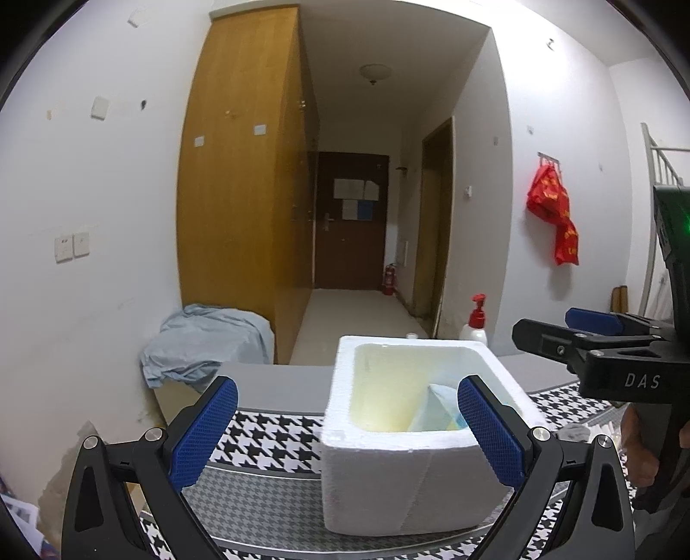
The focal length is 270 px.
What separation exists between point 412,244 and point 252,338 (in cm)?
236.3

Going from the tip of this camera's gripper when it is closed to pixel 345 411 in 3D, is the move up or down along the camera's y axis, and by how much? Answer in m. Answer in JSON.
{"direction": "down", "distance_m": 0.048}

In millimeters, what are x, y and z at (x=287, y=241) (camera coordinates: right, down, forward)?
(-400, -395, 1739)

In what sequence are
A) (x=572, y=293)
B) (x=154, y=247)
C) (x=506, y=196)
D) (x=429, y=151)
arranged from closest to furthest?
(x=154, y=247), (x=506, y=196), (x=572, y=293), (x=429, y=151)

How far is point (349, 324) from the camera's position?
274.2cm

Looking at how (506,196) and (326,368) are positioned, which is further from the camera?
(506,196)

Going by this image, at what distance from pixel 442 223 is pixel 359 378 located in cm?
235.7

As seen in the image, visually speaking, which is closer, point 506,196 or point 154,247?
point 154,247

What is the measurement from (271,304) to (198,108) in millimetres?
1251

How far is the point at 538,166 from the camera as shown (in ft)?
3.635

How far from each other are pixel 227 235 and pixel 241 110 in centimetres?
70.7

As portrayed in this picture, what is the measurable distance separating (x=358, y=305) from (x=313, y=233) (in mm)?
1267

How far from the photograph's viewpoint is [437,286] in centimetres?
248.9

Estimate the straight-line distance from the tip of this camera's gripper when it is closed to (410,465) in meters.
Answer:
0.091

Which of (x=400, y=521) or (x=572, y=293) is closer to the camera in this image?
(x=400, y=521)

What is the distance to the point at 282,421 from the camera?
37.9 centimetres

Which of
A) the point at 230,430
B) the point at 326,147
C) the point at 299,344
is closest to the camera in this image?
the point at 230,430

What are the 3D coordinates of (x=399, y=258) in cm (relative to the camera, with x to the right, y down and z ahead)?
(73.1, -57.9, 362.6)

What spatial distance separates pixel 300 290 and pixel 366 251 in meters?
1.658

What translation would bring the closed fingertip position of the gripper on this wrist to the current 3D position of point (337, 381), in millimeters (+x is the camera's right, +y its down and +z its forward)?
(-8, 36, 93)

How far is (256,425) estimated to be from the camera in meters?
0.361

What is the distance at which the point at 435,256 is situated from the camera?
2758 mm

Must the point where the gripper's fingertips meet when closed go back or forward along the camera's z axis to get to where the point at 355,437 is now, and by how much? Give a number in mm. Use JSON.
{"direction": "forward", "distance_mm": 29}

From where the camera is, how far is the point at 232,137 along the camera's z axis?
44.00 inches

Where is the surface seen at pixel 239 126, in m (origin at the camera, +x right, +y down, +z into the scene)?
(-0.565, -0.919, 1.101)

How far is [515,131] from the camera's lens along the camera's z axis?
1.052 m

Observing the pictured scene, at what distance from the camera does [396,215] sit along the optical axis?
3.731 m
